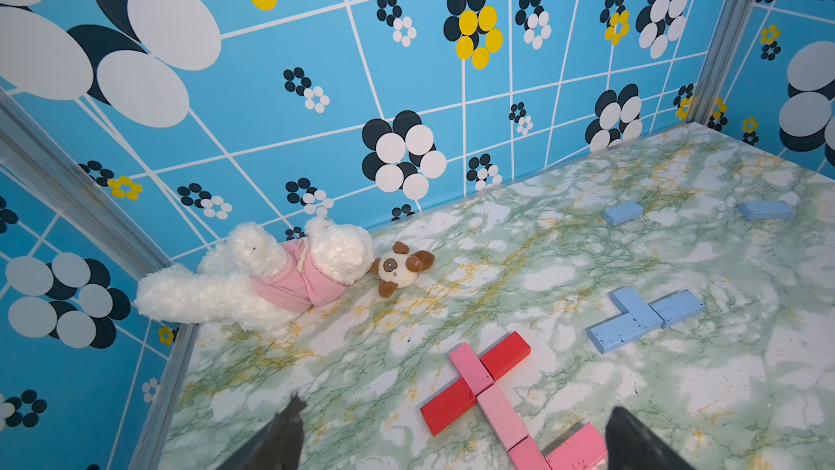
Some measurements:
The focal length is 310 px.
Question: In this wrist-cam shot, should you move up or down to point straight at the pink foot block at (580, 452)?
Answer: Down

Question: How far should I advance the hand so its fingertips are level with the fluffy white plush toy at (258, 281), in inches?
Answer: About 11.0 inches

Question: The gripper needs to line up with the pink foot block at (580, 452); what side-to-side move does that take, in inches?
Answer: 5.2 inches to the right

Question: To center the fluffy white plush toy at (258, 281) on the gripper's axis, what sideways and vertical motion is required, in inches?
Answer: 9.7 inches to the left; 5.2 inches down

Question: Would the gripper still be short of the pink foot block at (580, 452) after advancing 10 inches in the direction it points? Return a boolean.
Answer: False

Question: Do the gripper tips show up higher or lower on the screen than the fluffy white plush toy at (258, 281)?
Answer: Lower

